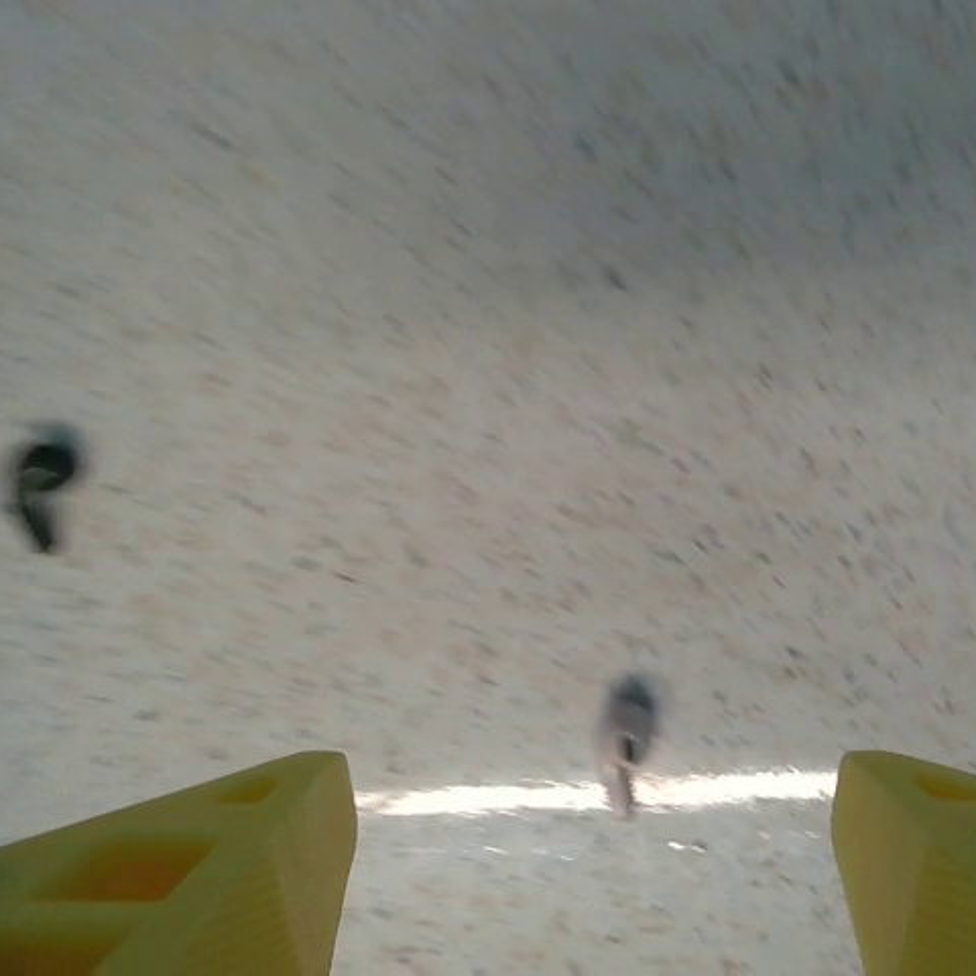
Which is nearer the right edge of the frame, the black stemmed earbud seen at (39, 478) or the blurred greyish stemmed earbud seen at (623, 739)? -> The blurred greyish stemmed earbud
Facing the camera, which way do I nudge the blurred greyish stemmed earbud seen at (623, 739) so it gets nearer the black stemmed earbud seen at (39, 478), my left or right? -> Right
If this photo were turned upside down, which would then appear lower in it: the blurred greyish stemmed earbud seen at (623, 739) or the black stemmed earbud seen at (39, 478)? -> The black stemmed earbud
